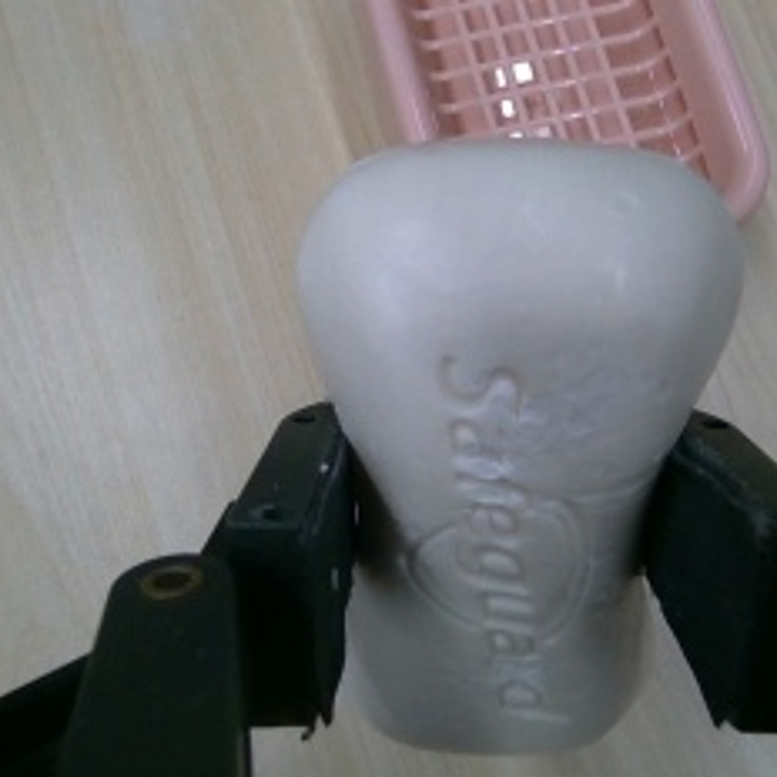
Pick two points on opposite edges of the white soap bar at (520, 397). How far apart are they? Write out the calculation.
Physical size ≈ 7.3 cm
Opposite edges: (520, 142), (520, 751)
Size in the image = 751 − 142 = 609 px
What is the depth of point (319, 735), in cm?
17.7
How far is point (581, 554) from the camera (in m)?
0.085
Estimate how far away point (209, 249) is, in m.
0.200
